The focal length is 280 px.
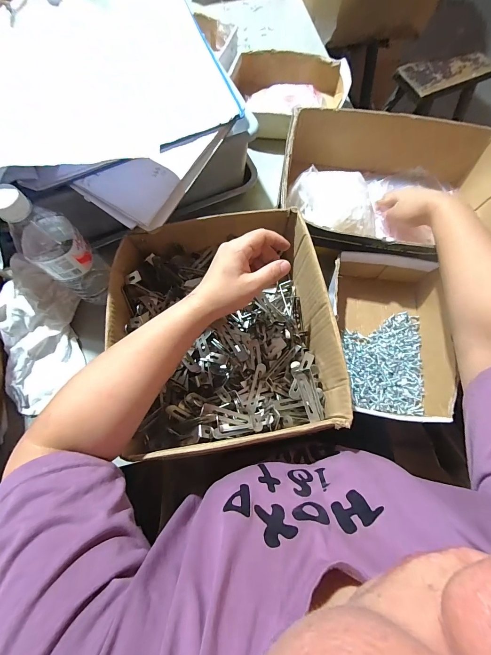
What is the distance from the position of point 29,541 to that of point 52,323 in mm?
342

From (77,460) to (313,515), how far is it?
0.220 m

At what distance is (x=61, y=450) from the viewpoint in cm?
25.5

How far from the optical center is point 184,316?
1.015 feet

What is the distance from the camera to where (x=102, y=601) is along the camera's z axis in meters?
0.172

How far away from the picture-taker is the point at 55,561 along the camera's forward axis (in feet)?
0.610

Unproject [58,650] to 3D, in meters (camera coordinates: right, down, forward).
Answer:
(-0.099, 0.171, 0.150)

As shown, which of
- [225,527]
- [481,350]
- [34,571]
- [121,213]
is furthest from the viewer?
[121,213]

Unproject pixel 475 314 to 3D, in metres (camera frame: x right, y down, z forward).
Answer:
(0.255, -0.015, 0.315)

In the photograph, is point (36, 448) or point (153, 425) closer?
point (36, 448)

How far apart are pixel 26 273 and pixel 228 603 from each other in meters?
0.505

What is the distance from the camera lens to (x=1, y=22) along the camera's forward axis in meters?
0.366

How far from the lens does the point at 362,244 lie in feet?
1.433

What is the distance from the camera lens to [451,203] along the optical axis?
1.234 feet

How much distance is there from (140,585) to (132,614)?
1.9cm

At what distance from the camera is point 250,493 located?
277 mm

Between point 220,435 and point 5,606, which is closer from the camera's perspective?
point 5,606

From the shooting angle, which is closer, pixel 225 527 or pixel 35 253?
pixel 225 527

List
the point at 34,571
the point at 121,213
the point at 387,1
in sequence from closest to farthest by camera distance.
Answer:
the point at 34,571 < the point at 121,213 < the point at 387,1

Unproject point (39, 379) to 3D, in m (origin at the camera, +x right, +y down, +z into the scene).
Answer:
(-0.326, 0.083, 0.449)

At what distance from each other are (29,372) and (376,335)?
56.2 cm

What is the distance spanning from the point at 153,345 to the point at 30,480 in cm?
14.8

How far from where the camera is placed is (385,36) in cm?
104.3
